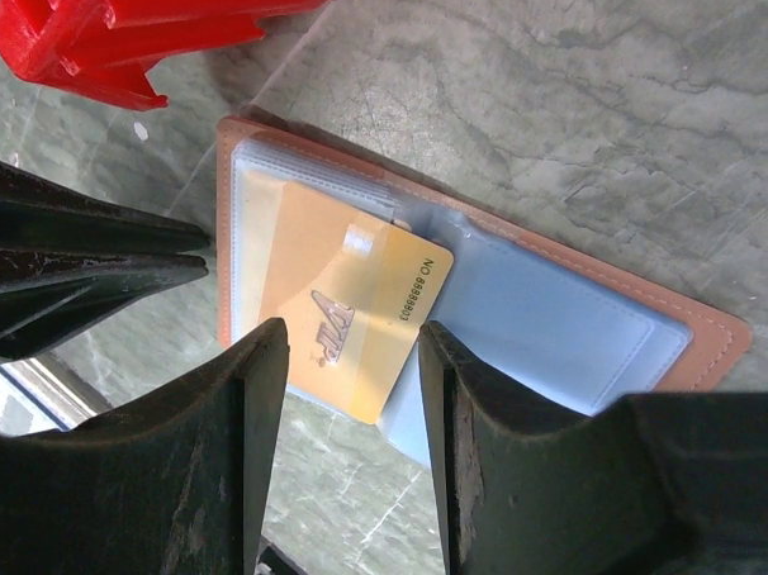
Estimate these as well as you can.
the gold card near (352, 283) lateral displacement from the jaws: 0.3 cm to the left.
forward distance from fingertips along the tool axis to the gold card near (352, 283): 1.3 cm.
